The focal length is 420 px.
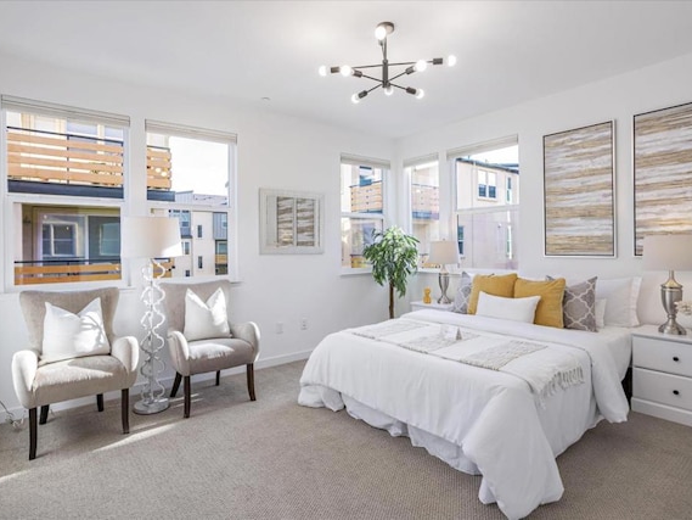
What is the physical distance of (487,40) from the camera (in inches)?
118

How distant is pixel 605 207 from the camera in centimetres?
379

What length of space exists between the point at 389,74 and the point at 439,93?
0.67m

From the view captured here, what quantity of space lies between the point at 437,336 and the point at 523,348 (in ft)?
1.93

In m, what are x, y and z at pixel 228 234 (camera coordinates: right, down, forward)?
(-1.23, -0.26, 4.28)

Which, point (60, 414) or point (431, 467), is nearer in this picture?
point (431, 467)

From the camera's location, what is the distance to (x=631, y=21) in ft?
9.15

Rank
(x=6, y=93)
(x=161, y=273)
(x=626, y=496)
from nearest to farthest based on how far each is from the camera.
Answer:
(x=626, y=496)
(x=6, y=93)
(x=161, y=273)

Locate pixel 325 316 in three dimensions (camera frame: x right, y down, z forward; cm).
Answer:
(-25, 67, 496)

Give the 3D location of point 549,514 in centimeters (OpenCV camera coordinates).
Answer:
(97, 121, 202)

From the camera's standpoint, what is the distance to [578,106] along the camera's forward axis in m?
3.94

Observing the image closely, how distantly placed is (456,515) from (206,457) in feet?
4.85

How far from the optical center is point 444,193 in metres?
5.13

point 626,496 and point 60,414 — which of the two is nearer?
point 626,496

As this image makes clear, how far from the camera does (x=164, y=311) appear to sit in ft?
11.8

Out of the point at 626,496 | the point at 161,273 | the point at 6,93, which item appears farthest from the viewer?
the point at 161,273

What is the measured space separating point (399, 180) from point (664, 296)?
325 cm

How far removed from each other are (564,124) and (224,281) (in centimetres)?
355

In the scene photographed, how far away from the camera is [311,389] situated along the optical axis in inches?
133

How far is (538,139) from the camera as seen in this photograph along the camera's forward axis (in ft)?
13.9

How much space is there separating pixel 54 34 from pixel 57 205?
1294mm

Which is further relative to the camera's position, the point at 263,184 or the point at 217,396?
the point at 263,184

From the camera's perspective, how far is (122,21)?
8.67 ft
